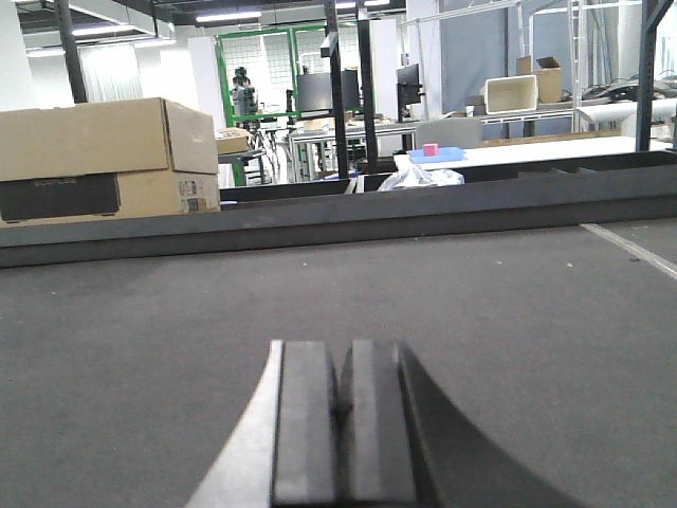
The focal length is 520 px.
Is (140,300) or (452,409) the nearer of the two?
(452,409)

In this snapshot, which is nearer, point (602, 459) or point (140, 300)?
point (602, 459)

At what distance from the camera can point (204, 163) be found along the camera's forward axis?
1109mm

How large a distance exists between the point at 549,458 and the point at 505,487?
13.36 inches

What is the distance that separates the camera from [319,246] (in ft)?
3.070

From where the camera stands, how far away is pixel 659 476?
0.338 metres

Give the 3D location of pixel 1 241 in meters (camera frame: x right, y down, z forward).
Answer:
(-0.627, 0.007, 0.980)

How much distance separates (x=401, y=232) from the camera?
3.047ft

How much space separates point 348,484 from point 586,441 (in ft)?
1.206

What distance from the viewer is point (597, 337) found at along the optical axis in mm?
523

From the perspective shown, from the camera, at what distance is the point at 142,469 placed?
40.1 centimetres

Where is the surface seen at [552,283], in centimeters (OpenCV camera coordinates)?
(27.0, 5.7, 66.6)

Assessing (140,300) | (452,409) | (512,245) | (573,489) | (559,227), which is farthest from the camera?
(559,227)

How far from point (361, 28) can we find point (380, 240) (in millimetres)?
1107

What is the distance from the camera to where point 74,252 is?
0.984 m

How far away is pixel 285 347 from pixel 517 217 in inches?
33.60

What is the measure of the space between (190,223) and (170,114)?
204 millimetres

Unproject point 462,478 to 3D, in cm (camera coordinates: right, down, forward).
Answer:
(1.7, 3.3, 7.3)

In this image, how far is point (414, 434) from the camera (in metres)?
0.086

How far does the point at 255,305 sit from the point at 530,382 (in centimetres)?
36.8

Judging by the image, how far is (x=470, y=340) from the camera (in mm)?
543

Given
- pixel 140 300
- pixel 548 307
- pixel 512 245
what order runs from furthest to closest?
pixel 512 245, pixel 140 300, pixel 548 307

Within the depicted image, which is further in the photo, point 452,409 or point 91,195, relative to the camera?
point 91,195
